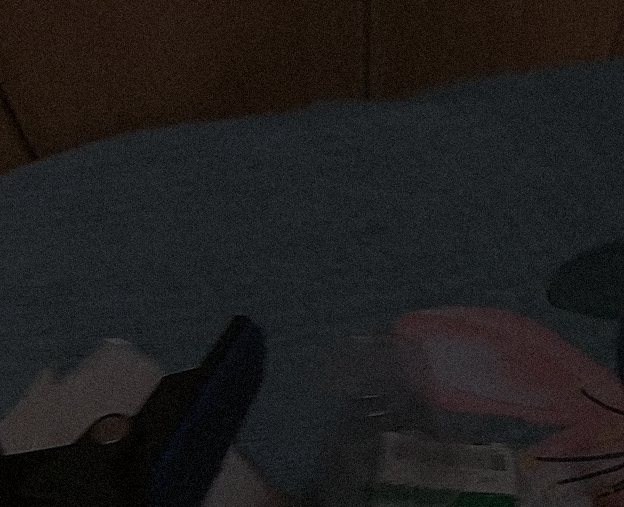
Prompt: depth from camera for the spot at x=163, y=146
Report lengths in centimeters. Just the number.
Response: 28.5

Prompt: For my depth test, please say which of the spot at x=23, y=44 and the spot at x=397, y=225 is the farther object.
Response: spot at x=23, y=44

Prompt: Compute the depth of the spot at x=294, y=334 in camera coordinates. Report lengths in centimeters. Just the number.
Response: 21.5

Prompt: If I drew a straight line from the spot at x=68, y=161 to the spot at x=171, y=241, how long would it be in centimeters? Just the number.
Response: 10.3

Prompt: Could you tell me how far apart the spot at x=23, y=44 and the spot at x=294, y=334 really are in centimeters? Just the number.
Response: 45.3

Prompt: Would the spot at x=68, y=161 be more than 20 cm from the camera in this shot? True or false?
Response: true

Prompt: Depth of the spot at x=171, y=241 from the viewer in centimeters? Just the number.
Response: 24.9

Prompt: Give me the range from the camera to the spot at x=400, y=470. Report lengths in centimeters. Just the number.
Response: 16.1

